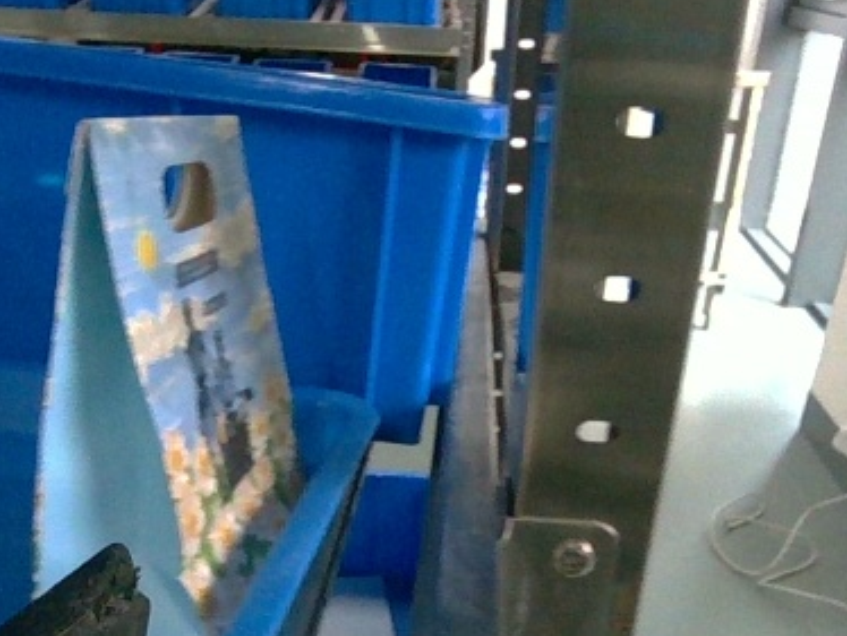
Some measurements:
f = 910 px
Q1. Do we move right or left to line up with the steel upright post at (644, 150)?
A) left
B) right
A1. B) right

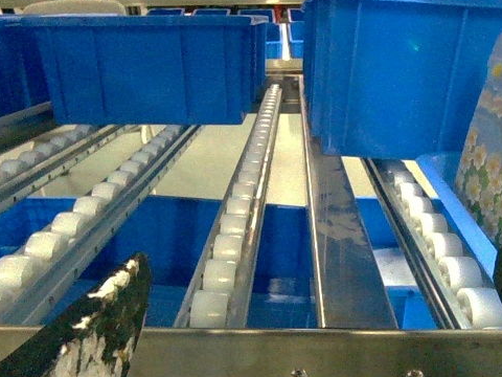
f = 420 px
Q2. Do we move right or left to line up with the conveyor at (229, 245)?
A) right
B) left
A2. B) left

